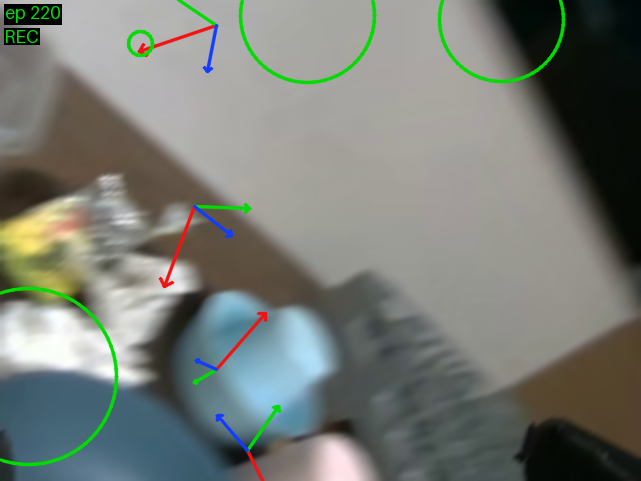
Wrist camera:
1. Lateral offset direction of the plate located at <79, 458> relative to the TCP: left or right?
Left.
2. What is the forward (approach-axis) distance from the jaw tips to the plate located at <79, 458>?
About 5.0 inches, forward only.
